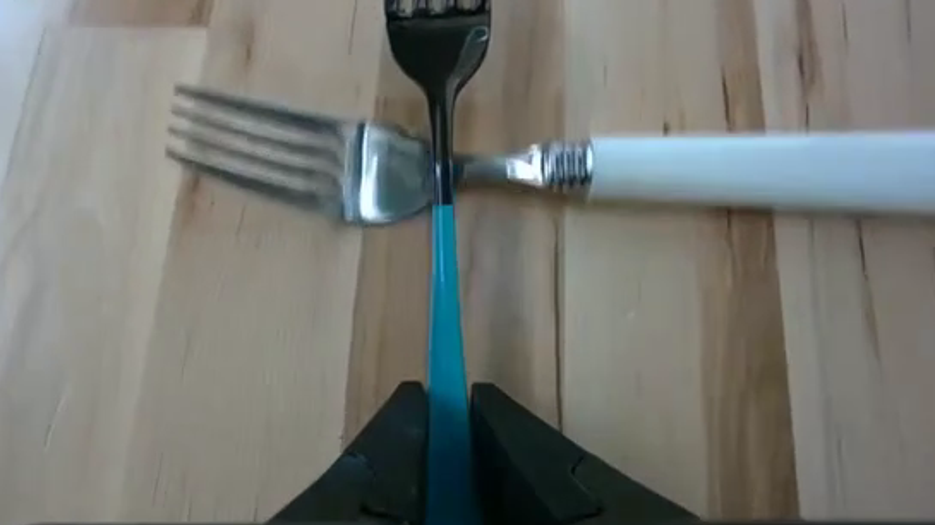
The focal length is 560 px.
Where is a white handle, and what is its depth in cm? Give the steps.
Pixel: (846, 172)
Opposite edges: (767, 136), (767, 206)
Size in the image = 206 - 136 = 70 px
Physical size ~ 1.5 cm
Depth = focal length * physical size / size in the image = 560 * 1.5 / 70 = 12.0 cm
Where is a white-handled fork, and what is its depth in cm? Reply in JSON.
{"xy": [335, 165], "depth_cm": 12.7}
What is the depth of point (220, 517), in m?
0.111
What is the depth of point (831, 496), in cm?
10.5
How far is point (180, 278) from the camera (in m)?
0.124
